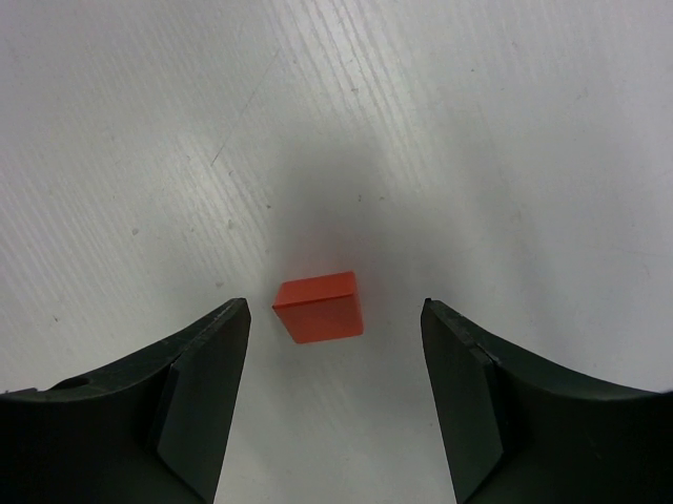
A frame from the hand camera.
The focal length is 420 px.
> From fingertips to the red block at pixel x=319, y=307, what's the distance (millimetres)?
7 millimetres, roughly.
